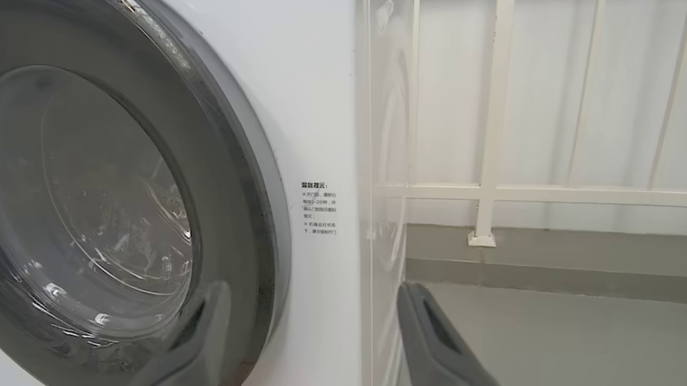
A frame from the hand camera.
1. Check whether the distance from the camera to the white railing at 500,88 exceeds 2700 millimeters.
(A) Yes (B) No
B
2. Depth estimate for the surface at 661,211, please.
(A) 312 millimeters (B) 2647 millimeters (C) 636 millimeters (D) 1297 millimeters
D
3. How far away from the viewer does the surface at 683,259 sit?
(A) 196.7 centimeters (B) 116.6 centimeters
B
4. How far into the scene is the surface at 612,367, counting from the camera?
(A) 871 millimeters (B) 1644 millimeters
A
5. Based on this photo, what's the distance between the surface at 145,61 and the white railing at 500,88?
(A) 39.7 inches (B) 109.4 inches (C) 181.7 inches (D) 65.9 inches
A
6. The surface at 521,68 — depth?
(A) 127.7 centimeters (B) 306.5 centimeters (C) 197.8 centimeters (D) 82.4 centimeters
A
